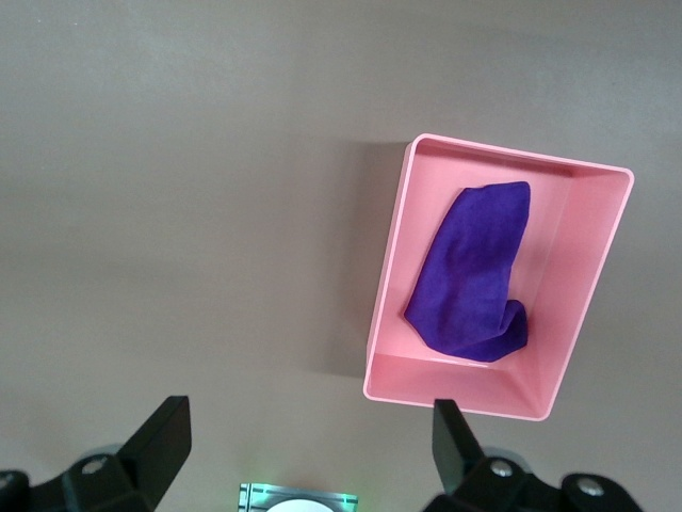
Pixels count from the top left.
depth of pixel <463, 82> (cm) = 49.5
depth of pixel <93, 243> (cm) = 55.3
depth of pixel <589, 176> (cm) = 49.1
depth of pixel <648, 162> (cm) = 52.2
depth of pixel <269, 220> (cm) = 54.3
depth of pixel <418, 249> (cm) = 55.7
